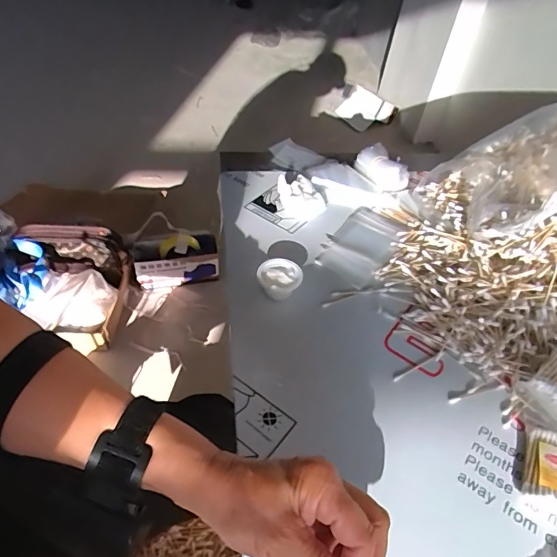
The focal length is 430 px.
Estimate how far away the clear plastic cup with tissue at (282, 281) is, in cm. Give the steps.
Edges: (256, 277), (303, 277)
Real size ~ 5.8 cm
Apparent size = 303 - 256 = 47 px
Distance from the camera = focal length * real size / apparent size = 430 * 5.8 / 47 = 53.1 cm
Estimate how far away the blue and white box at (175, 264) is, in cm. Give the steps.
Edges: (133, 266), (217, 251)
Real size ~ 22.7 cm
Apparent size = sqrt((217 - 133)**2 + (266 - 251)**2) = 85 px
Distance from the camera = focal length * real size / apparent size = 430 * 22.7 / 85 = 114.8 cm
